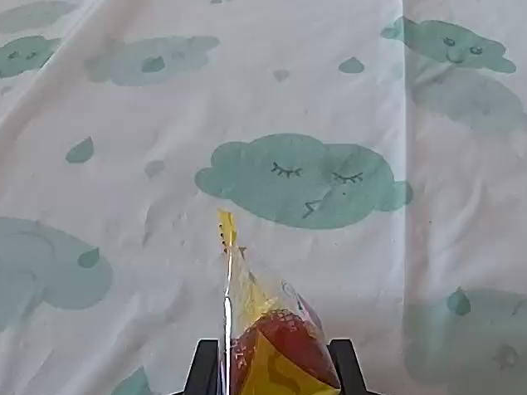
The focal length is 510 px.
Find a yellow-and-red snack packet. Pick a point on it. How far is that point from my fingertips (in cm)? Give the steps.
Where the fingertips would meet: pixel (275, 364), depth ≈ 12.9 cm
Yellow-and-red snack packet: pixel (276, 371), depth ≈ 9.8 cm
Forward = object depth − fingertip depth = 9.8 − 12.9 = -3.1 cm
Right of the fingertips ≈ 0.0 cm
Down from the fingertips ≈ -0.7 cm
Total distance = √(forward² + right² + down²) = √((-3.1)² + 0.0² + (-0.7)²) = 3.2 cm
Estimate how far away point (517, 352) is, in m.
0.129
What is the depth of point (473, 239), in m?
0.155
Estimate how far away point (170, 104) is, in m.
0.209
